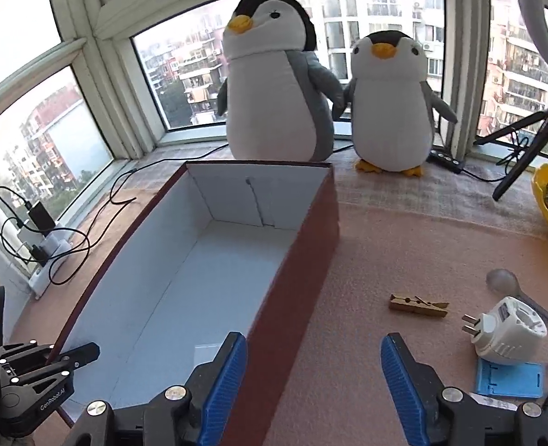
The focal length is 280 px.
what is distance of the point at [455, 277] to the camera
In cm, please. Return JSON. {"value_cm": 25.4}
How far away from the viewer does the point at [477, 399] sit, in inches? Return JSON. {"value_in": 5.9}
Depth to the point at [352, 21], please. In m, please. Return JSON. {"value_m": 0.377}
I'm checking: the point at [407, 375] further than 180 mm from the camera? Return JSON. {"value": false}
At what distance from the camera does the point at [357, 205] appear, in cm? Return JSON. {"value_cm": 36.5}
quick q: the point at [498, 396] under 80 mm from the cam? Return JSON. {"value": false}
